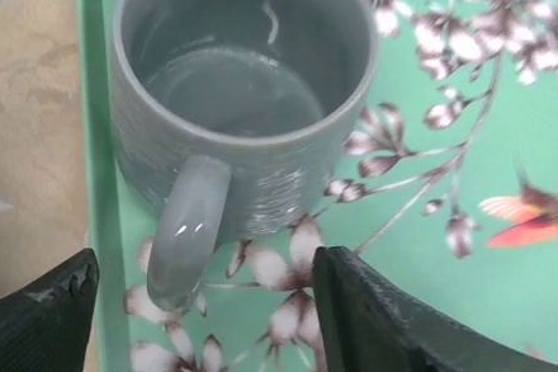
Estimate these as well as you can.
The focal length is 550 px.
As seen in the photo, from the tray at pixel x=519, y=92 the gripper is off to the left.
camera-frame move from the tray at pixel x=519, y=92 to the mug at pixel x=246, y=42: 0.149 m to the left, 0.011 m up and 0.068 m back
